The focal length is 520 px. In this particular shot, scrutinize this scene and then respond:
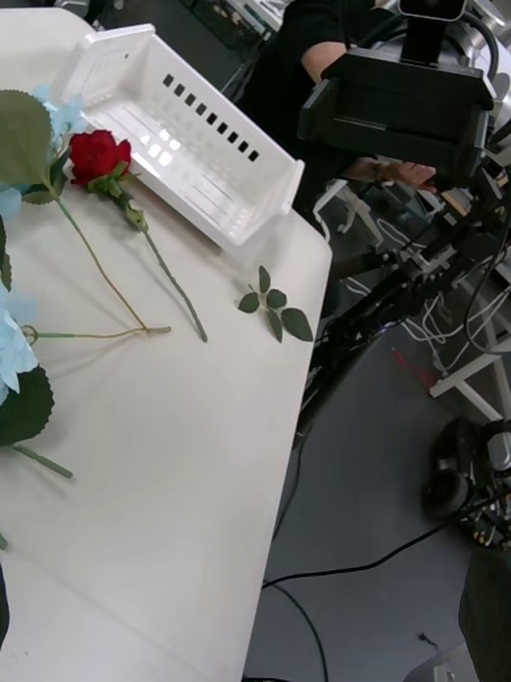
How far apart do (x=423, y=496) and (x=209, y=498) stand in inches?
77.71

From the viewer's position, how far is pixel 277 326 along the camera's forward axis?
77.7cm

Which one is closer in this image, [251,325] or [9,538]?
[9,538]

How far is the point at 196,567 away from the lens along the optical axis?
45.8 centimetres

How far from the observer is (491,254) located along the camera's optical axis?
976 millimetres

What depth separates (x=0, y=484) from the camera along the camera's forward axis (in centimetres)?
38.5

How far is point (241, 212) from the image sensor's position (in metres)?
0.907

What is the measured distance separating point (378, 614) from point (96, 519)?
156.1 centimetres

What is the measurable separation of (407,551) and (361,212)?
231.6 cm

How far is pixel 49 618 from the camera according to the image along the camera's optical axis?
0.358 meters

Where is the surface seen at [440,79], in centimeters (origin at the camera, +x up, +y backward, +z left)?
(17.3, -33.3, -12.2)

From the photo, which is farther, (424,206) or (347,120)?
(424,206)

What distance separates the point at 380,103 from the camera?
0.350 metres

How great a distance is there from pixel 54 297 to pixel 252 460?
277 millimetres

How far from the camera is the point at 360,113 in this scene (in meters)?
0.358

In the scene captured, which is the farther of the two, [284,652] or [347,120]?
[284,652]

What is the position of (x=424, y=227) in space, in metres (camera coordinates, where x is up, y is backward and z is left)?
(0.966, -4.375, -1.437)
